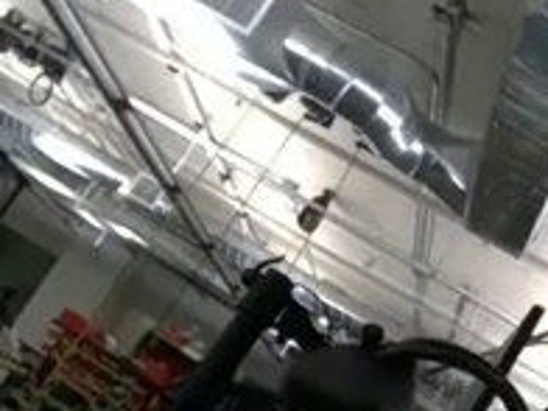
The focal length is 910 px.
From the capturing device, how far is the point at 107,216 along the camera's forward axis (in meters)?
5.144

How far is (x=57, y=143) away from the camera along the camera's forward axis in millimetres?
5199

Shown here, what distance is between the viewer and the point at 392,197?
456.5 centimetres

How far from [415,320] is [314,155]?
114.7 cm

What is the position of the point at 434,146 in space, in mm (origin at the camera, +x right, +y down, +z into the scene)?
(631, -223, 3534)

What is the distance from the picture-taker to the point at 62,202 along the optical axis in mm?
5124

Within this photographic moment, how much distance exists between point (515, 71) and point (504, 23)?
39.0 centimetres

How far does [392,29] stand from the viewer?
3.445m

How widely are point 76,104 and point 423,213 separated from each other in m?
1.982

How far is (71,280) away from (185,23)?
6.072 feet

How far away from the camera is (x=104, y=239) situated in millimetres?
5146

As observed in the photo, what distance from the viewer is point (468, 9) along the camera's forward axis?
3.091m

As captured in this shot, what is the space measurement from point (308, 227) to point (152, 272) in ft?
2.994

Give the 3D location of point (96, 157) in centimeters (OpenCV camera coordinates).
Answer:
(-96.5, -24.5, 521.3)

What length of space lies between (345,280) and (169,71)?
1464 millimetres

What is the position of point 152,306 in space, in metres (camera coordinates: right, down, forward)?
(-0.656, 0.563, 5.041)

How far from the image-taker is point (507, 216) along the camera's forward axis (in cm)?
344.7

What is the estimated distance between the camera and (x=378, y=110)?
347.0 cm
